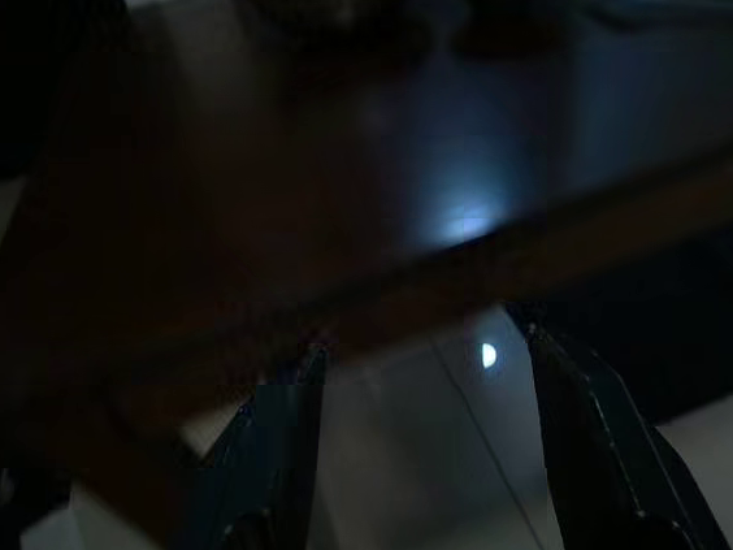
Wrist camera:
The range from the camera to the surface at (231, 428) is 0.081 m.
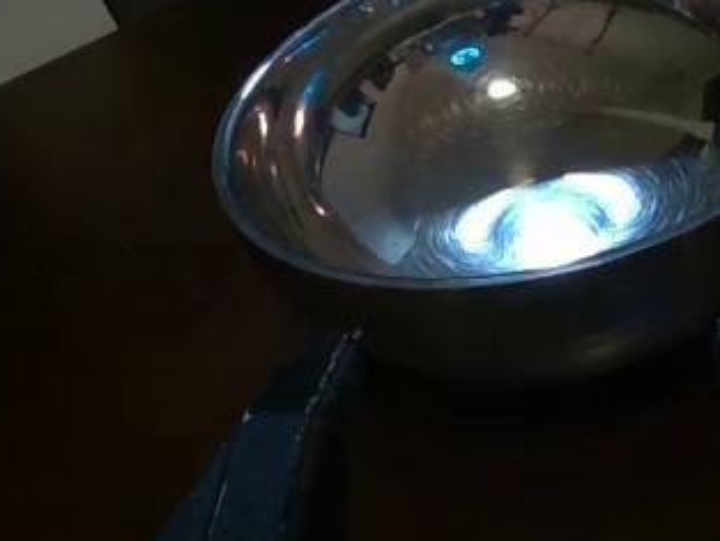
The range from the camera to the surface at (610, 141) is 0.279 m.
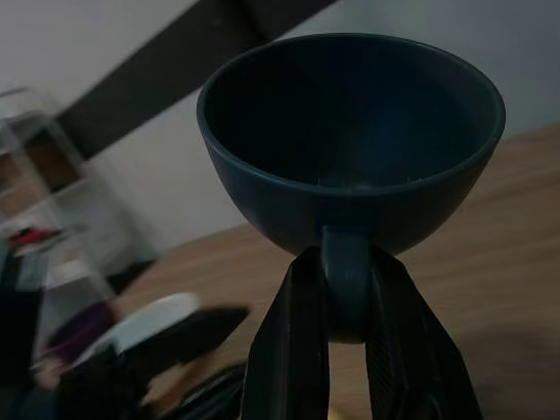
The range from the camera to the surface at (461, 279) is 0.296 m.
